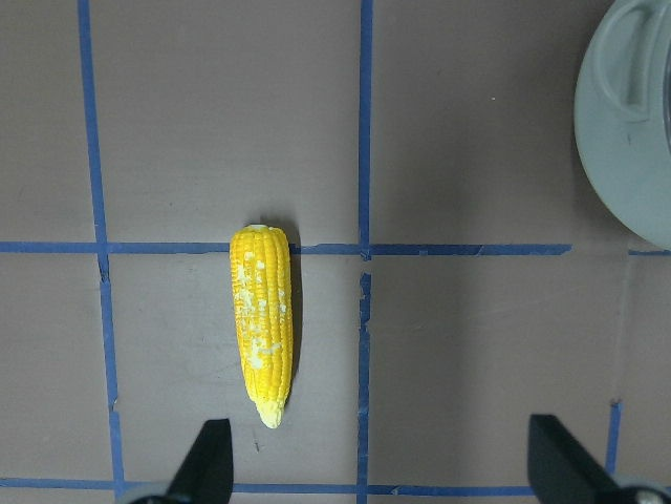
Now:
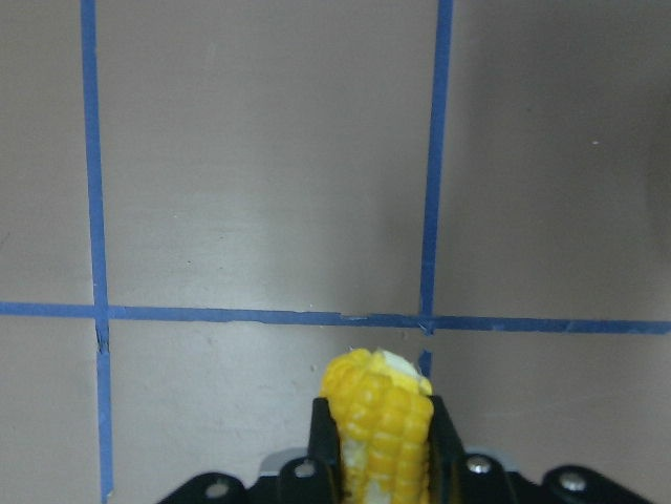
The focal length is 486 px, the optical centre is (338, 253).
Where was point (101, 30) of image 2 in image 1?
[93, 18]
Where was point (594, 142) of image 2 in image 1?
[494, 97]
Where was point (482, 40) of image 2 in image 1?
[399, 16]
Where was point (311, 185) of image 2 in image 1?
[267, 139]
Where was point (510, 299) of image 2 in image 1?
[431, 229]
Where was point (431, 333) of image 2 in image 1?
[369, 258]
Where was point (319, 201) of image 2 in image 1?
[273, 152]
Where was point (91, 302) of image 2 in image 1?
[94, 240]
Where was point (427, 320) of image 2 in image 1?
[365, 248]
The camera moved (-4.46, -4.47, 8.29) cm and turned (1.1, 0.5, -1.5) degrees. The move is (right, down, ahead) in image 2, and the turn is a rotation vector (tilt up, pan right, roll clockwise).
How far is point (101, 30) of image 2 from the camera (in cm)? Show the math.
In image 1: (93, 18)
Lens distortion: small
Without the rotation = (93, 18) rotated by (-1.1, -0.5, 1.5) degrees = (96, 22)
Disparity in y = 22 - 30 = -8 px, too small to triangulate
Depth ≈ 32.8 cm
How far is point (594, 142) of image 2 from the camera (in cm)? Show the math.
In image 1: (494, 97)
Lens distortion: small
Without the rotation = (494, 97) rotated by (-1.1, -0.5, 1.5) degrees = (492, 112)
Disparity in x = 492 - 594 = -102 px
Pixels from centre = 492 - 338 = 154 px
Depth = (focal length * move right - pixels from centre * move ahead) / disparity = (486 * (-4.46) - 154 * 8.29) / (-102) = (-2167.56 - 1276.66) / (-102) = -3444.22 / (-102) = 33.8 cm
